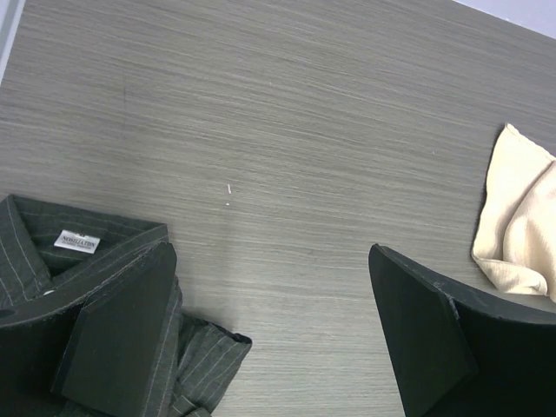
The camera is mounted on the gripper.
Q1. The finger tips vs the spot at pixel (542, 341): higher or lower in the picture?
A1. Higher.

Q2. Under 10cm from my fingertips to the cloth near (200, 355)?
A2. No.

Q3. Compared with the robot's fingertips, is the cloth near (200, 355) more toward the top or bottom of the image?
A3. Bottom.

